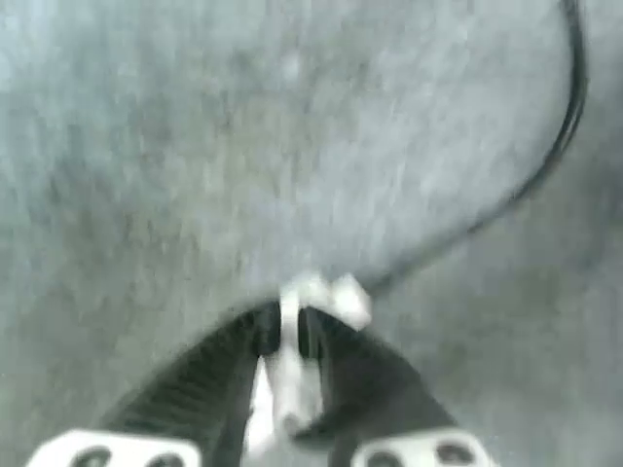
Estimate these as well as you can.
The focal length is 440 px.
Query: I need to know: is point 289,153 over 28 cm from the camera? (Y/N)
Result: N.
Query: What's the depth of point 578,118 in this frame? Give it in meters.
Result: Around 0.136 m.
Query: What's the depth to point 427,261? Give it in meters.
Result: It's about 0.141 m away.
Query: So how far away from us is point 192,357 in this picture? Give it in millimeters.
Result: I'd say 98 mm.
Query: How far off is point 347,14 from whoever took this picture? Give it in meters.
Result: Its depth is about 0.129 m.
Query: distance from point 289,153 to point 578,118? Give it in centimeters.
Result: Around 9.0 cm, point to point.
